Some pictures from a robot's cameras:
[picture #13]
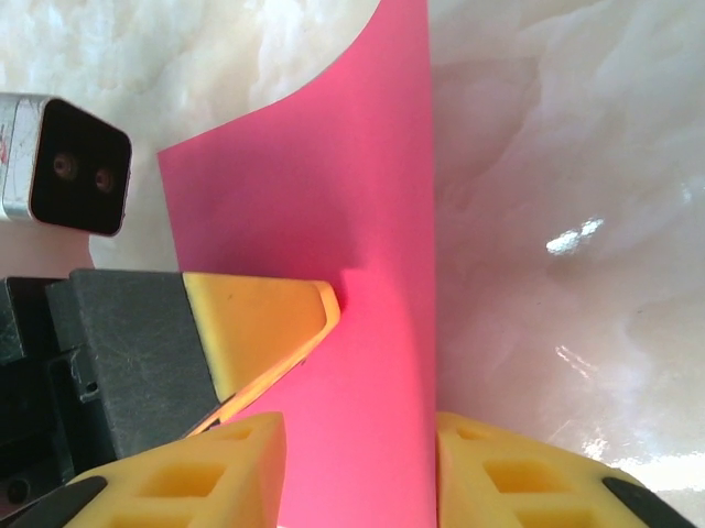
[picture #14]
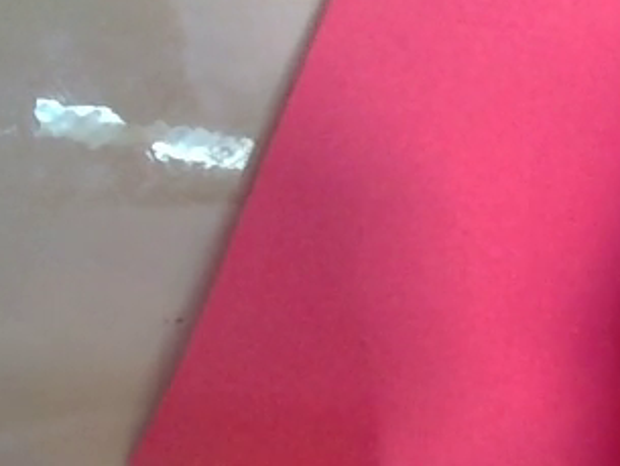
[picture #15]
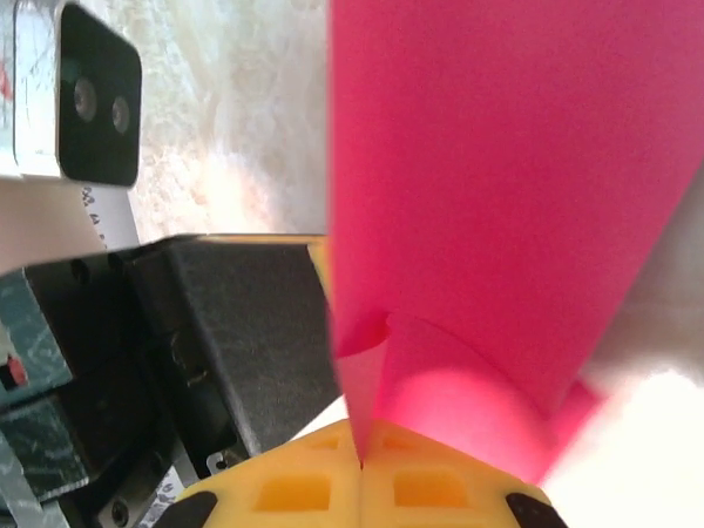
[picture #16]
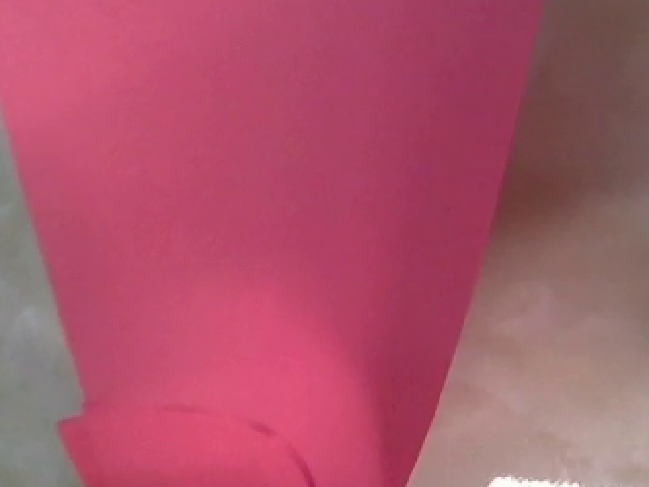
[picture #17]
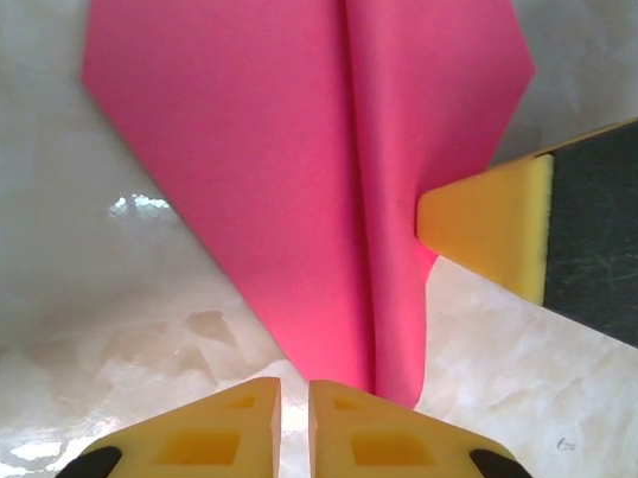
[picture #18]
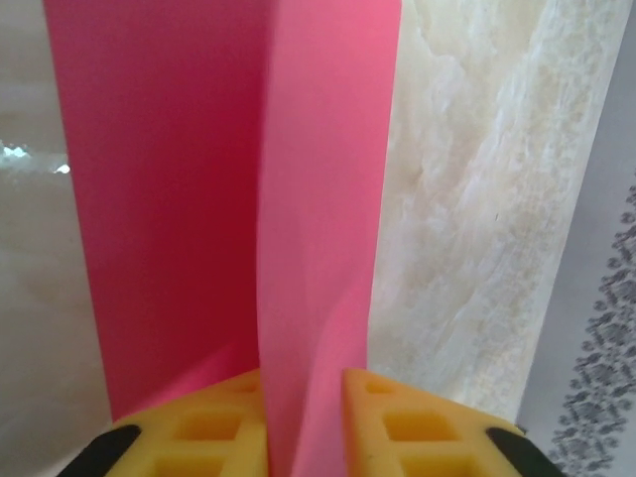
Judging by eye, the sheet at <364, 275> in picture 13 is 0.158 m from the camera.
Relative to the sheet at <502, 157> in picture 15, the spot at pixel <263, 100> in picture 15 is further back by 0.099 m.
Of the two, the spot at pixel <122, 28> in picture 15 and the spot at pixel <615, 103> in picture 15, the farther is the spot at pixel <122, 28> in picture 15.
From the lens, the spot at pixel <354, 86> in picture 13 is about 0.150 m away.
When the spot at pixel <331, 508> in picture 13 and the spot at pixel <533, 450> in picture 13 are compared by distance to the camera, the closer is the spot at pixel <533, 450> in picture 13.
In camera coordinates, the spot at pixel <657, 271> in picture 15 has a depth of 0.084 m.
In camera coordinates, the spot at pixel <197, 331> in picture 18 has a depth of 0.096 m.
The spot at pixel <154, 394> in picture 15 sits 0.105 m from the camera.
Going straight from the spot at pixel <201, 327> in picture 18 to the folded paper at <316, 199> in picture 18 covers 0.048 m.
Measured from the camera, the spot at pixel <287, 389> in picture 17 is 0.137 m away.
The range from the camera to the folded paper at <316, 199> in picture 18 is 0.116 m.
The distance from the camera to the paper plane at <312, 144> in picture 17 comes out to 0.127 m.
